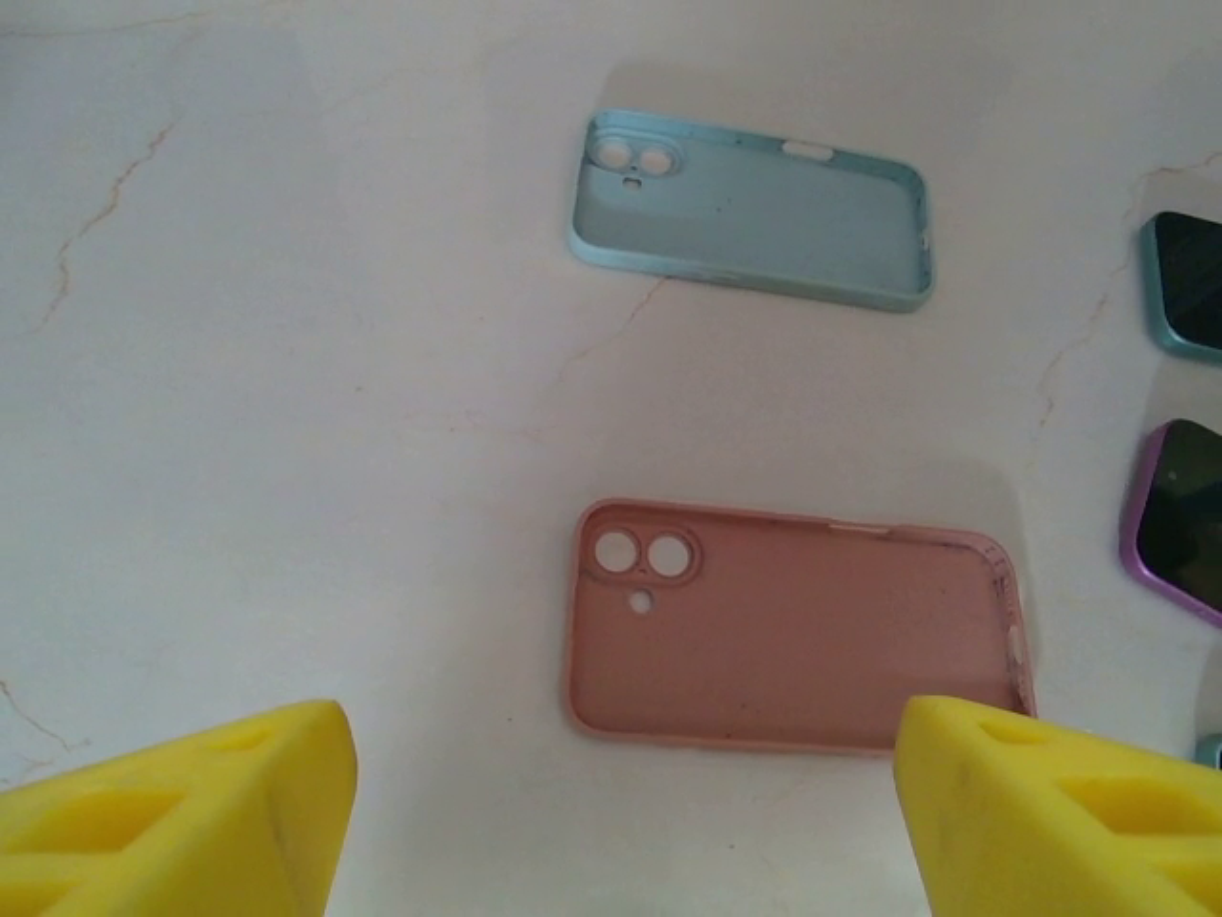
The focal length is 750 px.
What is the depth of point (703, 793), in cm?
22.2
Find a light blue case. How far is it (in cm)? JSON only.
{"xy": [751, 211], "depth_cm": 31.1}
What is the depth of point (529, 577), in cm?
24.3
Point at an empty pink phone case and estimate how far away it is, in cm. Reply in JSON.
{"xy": [793, 627], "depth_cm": 24.3}
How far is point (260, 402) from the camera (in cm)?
25.8
